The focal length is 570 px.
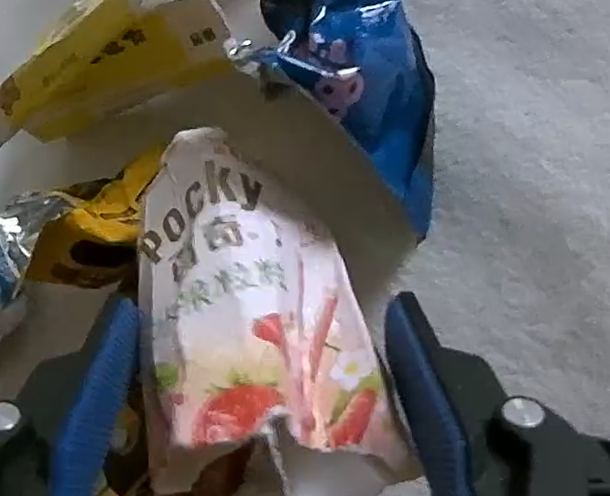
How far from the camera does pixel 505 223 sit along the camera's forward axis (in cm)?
15.4

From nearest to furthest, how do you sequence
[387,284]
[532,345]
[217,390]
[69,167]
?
[217,390], [532,345], [387,284], [69,167]

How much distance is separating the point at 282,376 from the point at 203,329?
17 millimetres

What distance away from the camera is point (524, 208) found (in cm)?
15.2

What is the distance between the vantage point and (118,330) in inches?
4.04

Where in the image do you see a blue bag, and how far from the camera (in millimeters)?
(349, 47), 138 millimeters

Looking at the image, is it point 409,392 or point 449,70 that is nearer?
point 409,392

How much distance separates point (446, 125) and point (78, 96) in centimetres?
12.8

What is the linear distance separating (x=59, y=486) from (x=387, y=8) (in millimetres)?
138

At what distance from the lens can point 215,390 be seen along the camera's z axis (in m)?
0.096

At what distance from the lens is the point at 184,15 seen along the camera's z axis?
154mm

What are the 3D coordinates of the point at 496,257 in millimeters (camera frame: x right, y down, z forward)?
(54, 4, 153)

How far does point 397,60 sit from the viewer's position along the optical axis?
0.456 feet

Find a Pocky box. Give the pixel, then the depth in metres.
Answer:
(266, 322), 0.103 metres

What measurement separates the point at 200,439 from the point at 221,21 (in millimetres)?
118

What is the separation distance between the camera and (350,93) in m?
0.135

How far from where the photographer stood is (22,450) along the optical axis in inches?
2.88

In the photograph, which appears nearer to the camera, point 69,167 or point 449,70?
point 449,70

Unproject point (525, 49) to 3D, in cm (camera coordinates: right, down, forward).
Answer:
(7.0, -6.0, 16.0)
